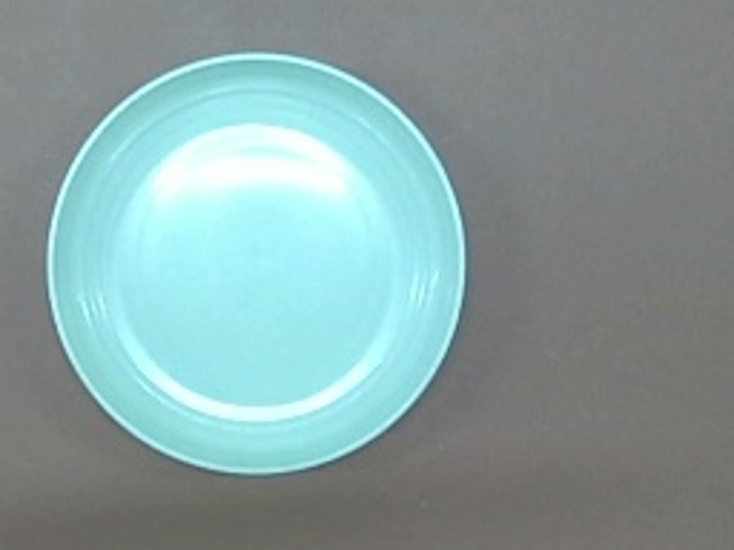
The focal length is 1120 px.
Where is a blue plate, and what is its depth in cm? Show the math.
Pixel: (253, 244)
Edges: (256, 55), (256, 474)
Size in pixels = 474 − 55 = 419 px
True size ≈ 19.7 cm
Distance from the camera = focal length × true size / size in pixels = 1120 × 19.7 / 419 = 52.7 cm
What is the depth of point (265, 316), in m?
0.546
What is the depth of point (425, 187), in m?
0.522
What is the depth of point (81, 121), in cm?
54.1
